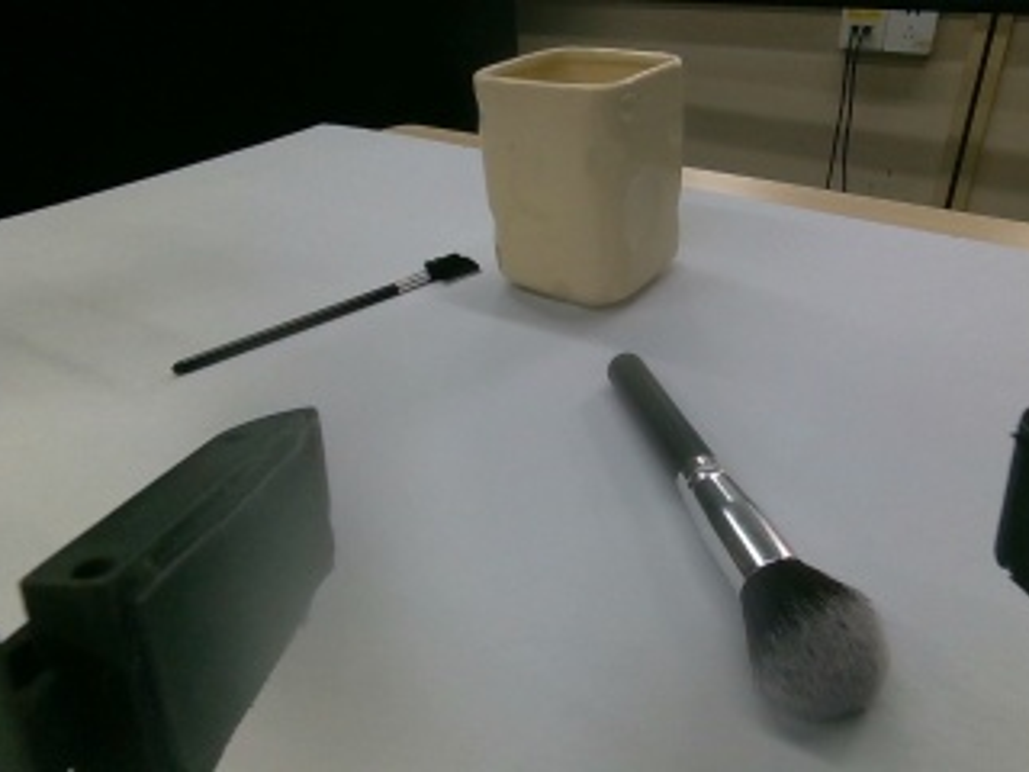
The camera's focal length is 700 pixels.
(1) Depth check: is the makeup brush located at (815,644) closer to or farther from the camera than the cup is? Answer closer or farther. Answer in JSON.
Solution: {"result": "closer"}
(2) The makeup brush located at (815,644) stays where it is. Does the cup need to be moved left or right to reach it? Answer in JSON.
Solution: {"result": "right"}
(3) To bring the thin brush located at (451,265) over to the makeup brush located at (815,644), does the robot need to move it down or up in the image? Answer in JSON.
Solution: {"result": "down"}
